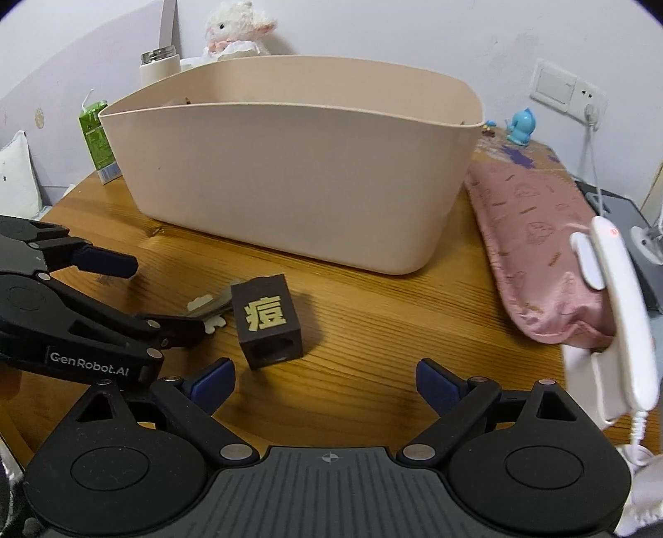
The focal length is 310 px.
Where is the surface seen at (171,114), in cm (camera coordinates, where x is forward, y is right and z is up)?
(14.1, -9.3, 10.4)

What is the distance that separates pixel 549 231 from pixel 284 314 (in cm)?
18.9

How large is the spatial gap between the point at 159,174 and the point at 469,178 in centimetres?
27.9

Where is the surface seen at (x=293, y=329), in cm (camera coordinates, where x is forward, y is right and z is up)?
(15.3, -1.9, -1.8)

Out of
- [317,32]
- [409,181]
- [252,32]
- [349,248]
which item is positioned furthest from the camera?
[317,32]

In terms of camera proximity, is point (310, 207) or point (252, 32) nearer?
point (310, 207)

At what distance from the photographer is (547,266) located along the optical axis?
6.55 inches

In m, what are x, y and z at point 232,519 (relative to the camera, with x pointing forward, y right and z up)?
(0.039, -0.016, -0.036)

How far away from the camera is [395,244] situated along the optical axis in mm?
185

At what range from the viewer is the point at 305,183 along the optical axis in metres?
0.163

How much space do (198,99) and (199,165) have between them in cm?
19.8

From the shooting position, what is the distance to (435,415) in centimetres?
15.8

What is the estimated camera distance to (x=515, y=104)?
0.445 meters

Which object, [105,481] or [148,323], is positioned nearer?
[105,481]

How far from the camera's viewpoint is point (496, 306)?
208mm

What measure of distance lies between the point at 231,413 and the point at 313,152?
14.3cm

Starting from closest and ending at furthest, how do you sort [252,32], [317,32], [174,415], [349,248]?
[174,415] → [349,248] → [252,32] → [317,32]

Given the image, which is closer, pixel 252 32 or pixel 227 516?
pixel 227 516

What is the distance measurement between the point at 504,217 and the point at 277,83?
0.906 ft

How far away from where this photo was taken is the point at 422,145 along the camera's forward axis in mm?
128

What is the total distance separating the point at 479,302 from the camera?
0.210m

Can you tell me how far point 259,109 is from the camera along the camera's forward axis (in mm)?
130

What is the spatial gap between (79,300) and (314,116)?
0.135m
